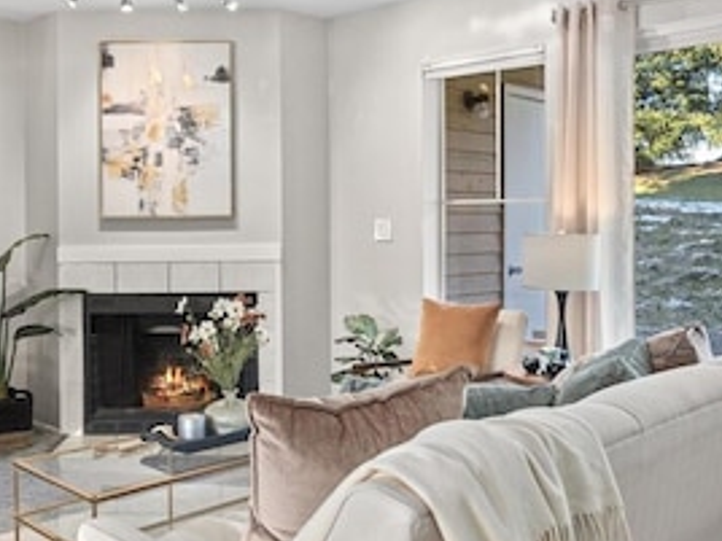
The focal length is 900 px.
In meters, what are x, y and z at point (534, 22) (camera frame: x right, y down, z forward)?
(0.91, -1.32, 4.80)

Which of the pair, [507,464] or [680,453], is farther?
[680,453]

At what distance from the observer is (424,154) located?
532 cm

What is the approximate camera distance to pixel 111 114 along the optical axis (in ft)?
17.6

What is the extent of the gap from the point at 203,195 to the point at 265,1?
4.01ft

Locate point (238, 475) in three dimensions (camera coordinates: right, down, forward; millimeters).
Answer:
(-559, 916, 4025)

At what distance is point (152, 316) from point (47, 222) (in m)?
0.88

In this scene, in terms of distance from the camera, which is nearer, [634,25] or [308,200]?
[634,25]

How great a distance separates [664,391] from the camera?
6.89 ft

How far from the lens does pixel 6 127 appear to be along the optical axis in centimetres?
556

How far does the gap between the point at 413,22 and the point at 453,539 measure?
4.39 m

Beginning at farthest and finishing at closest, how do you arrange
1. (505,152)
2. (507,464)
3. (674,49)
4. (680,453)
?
1. (505,152)
2. (674,49)
3. (680,453)
4. (507,464)

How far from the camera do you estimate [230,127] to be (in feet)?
17.9

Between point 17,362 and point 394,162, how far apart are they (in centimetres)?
278

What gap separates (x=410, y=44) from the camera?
5.35m

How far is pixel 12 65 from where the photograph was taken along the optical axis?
18.3ft

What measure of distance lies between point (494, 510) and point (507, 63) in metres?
3.91

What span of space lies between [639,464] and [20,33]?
5019mm

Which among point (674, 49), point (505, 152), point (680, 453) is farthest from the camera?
point (505, 152)

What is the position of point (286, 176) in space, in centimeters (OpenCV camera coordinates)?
(-47, -59, 553)

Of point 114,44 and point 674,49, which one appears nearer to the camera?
point 674,49

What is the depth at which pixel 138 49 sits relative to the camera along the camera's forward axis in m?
5.36

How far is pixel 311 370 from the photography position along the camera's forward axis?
18.7 ft
